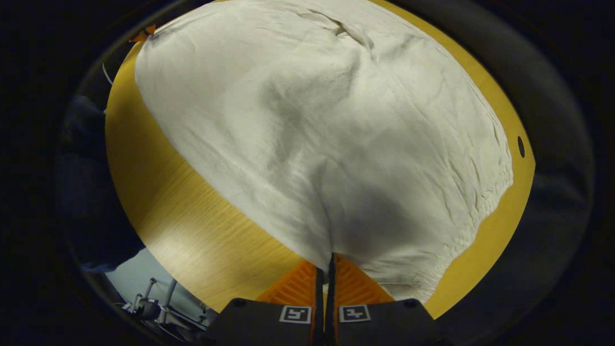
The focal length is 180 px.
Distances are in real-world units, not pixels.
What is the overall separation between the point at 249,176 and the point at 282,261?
0.274 ft

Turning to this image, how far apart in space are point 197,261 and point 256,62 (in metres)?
0.223

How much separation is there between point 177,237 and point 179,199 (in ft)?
0.146

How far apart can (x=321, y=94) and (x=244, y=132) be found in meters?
0.072

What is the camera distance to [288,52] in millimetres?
134

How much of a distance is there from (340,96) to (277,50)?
86 millimetres

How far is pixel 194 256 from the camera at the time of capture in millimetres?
131

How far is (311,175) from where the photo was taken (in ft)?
0.441

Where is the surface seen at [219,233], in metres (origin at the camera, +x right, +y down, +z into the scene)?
(-0.076, 0.057, 0.132)

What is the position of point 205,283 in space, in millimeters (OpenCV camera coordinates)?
(-112, 127, 130)

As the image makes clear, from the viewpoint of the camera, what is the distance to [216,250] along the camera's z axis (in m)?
0.132

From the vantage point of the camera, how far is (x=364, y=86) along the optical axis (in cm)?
13.8

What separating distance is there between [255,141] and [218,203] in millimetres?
64

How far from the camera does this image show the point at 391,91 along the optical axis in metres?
0.139

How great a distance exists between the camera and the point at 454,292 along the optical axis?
0.437 ft

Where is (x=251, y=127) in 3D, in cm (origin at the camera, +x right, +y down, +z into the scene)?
(-4.5, -4.2, 13.5)

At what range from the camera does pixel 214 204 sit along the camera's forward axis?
0.433 ft

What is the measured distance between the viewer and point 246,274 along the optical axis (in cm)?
13.1
